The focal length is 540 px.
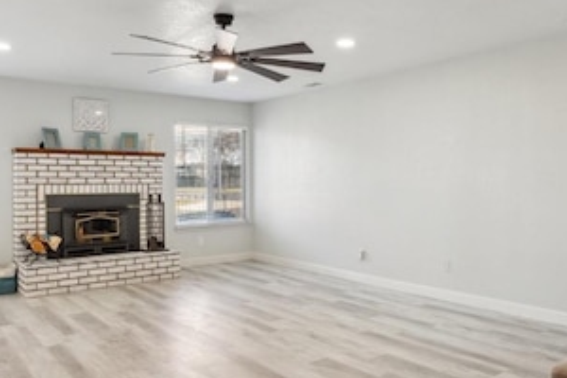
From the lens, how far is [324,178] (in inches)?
290

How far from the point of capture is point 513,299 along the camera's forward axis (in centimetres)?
498

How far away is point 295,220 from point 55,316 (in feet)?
11.7

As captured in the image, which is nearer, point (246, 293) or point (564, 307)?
point (564, 307)

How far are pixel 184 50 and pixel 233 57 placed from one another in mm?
1432

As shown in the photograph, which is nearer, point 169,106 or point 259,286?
point 259,286

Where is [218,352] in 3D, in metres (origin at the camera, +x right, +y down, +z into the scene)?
(-0.47, 1.22, 4.10)

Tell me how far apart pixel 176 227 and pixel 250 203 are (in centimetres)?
133

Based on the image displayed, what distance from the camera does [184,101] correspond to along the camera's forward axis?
26.4 ft

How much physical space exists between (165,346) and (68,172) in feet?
11.6

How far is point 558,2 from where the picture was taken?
3.73 meters

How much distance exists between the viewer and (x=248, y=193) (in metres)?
8.78

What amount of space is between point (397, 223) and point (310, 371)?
9.74 ft

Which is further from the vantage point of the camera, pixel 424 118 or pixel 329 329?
pixel 424 118

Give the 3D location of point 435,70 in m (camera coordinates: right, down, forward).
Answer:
(1.68, -1.29, 5.75)

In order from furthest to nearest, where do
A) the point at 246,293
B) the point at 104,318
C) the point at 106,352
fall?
the point at 246,293, the point at 104,318, the point at 106,352

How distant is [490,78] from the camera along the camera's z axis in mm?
5186

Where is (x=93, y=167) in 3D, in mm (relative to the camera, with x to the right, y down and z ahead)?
(-2395, -280, 7164)

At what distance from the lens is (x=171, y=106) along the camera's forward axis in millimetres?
7939

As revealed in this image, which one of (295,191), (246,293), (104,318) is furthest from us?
(295,191)

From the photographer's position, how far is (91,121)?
7301 millimetres

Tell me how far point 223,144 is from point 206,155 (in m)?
0.35

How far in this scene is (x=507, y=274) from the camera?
5.04 m
